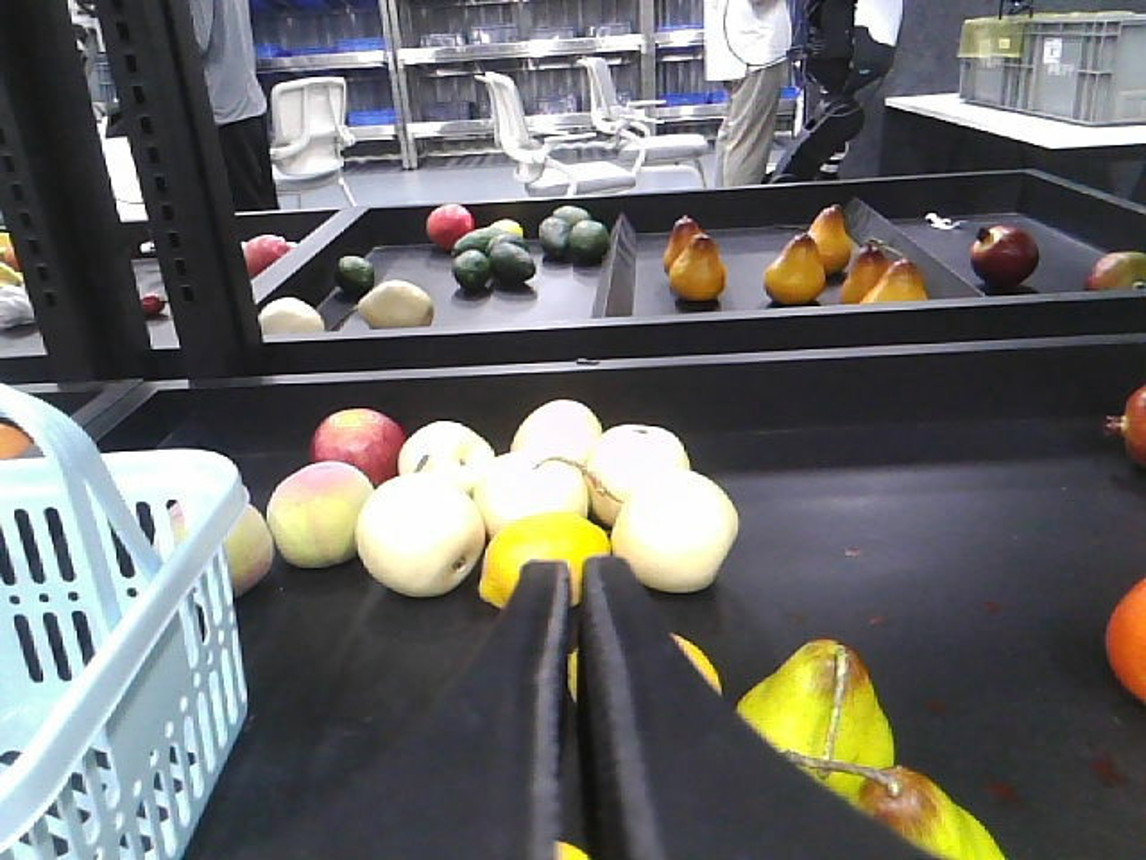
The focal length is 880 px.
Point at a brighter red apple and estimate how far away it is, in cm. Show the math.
Position in the image: (1005, 251)
Opposite edges: (979, 230), (1026, 277)
Span in pixels = sqrt((1026 - 979)^2 + (277 - 230)^2) = 66 px
Real span: about 8.2 cm
Distance from the camera = focal length * real span / span in pixels = 880 * 8.2 / 66 = 109.3 cm
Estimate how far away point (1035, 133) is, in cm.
201.0
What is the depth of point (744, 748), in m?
0.075
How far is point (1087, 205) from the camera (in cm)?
131.8
